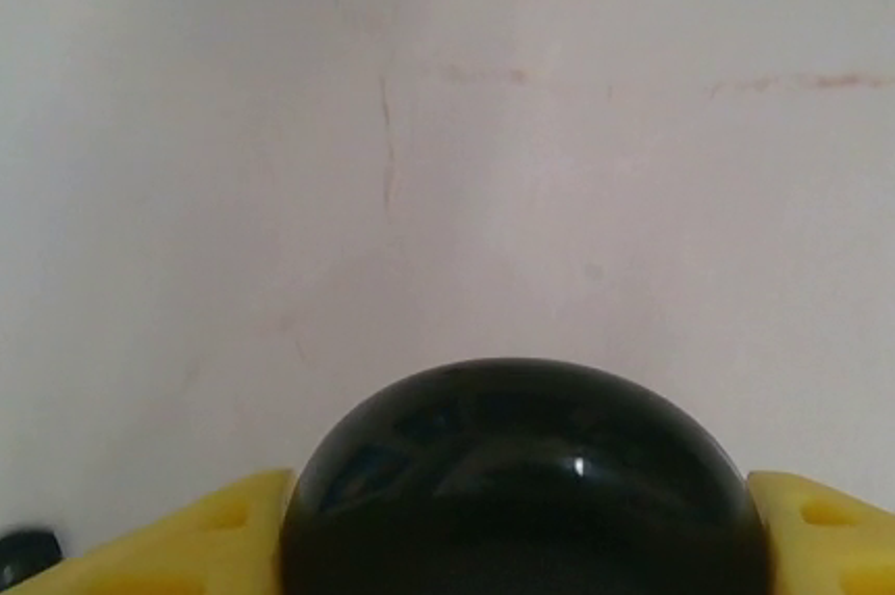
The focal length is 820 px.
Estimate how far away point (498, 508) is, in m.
0.069
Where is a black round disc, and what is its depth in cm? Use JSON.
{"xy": [519, 541], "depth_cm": 6.9}
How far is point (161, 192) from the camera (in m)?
0.214
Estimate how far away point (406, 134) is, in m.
0.204
